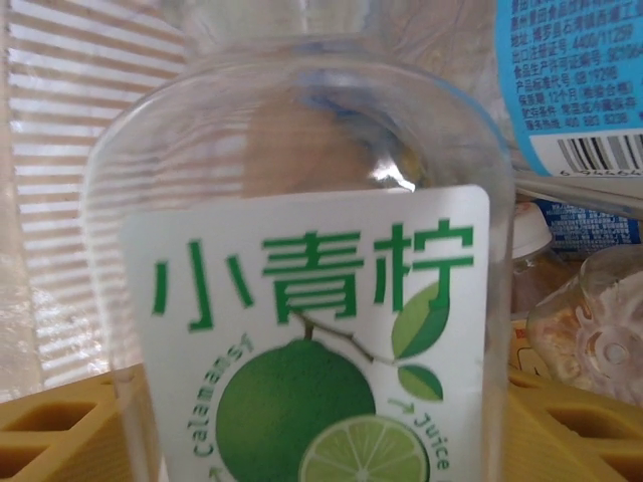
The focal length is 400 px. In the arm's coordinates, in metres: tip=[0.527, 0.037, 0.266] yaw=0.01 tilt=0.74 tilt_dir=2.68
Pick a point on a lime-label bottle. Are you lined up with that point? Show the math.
Lime-label bottle: at (301, 331)
Spot straight below the gripper: (322, 381)
Gap right in the image ~ 0.016 m (as if seen from straight overhead; perspective puts the point's pixel left of the landing spot)
Gap up in the image ~ 0.024 m
Image right, in the arm's axes = (cos(yaw), sin(yaw)) = (cos(0.01), sin(0.01)) = (1.000, 0.010)
Image up, in the arm's axes = (-sin(yaw), cos(yaw)) = (-0.010, 1.000)
Move = gap right * image right + gap up * image up = 0.016 * (1.000, 0.010) + 0.024 * (-0.010, 1.000) = (0.016, 0.024) m
New position = tip + move = (0.527, 0.037) + (0.016, 0.024) = (0.543, 0.061) m
Length of the move = sqrt(0.016**2 + 0.024**2) = 0.029 m
Lined up (within 0.02 m)? 0.029 >= 0.02, so no
